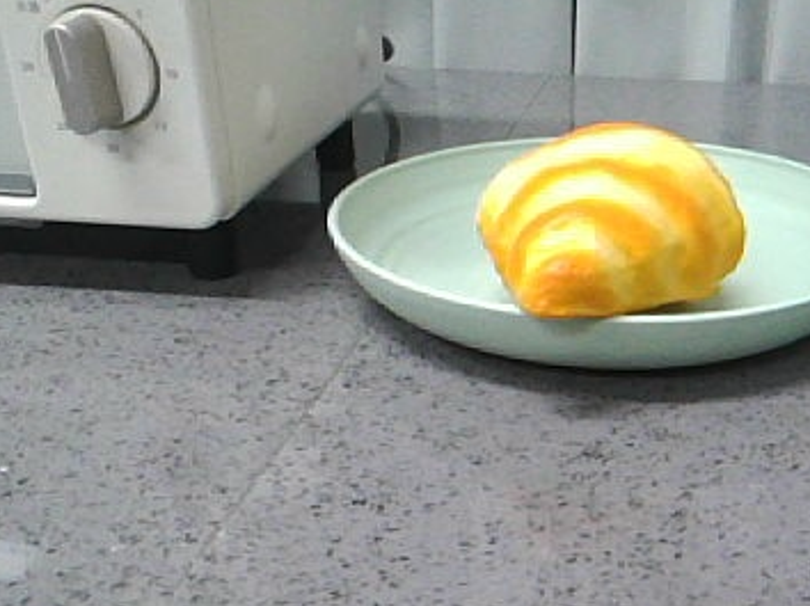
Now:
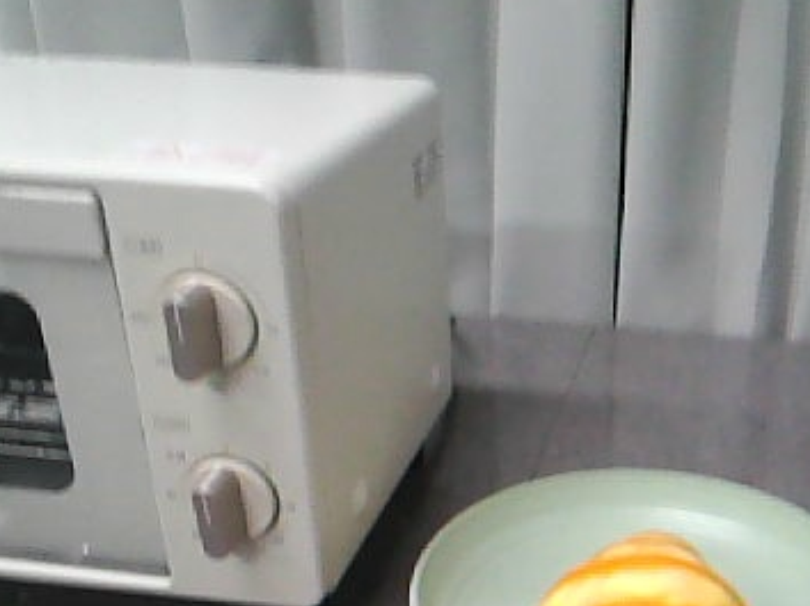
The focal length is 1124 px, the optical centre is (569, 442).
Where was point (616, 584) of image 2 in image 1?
[572, 148]
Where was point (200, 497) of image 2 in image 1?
[54, 38]
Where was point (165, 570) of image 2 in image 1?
[30, 189]
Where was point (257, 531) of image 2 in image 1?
[133, 111]
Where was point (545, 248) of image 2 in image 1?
out of view
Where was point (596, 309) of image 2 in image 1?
[551, 58]
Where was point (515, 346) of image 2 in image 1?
[462, 88]
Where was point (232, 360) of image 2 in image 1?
out of view
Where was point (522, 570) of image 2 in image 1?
[466, 228]
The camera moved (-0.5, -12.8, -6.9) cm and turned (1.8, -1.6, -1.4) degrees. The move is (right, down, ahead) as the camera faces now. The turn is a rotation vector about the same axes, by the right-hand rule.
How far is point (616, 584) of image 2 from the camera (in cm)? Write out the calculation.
Same point in image 1: (572, 148)
Lens distortion: small
Corrected for the turn = (572, 148) rotated by (-1.8, 1.6, 1.4) degrees = (610, 186)
Shift in y = 186 - 584 = -398 px
Pixels from centre = 186 - 442 = -256 px
Depth = (focal length · move down - pixels from centre · move ahead) / shift = (1124 · (-12.8) - (-256) · (-6.9)) / (-398) = (-14387.2 - 1766.4) / (-398) = -16153.6 / (-398) = 40.6 cm
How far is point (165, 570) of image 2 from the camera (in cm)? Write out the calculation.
Same point in image 1: (30, 189)
Lens distortion: small
Corrected for the turn = (30, 189) rotated by (-1.8, 1.6, 1.4) degrees = (77, 216)
Shift in y = 216 - 570 = -354 px
Pixels from centre = 216 - 442 = -226 px
Depth = (focal length · move down - pixels from centre · move ahead) / shift = (1124 · (-12.8) - (-226) · (-6.9)) / (-354) = (-14387.2 - 1559.4) / (-354) = -15946.6 / (-354) = 45.0 cm
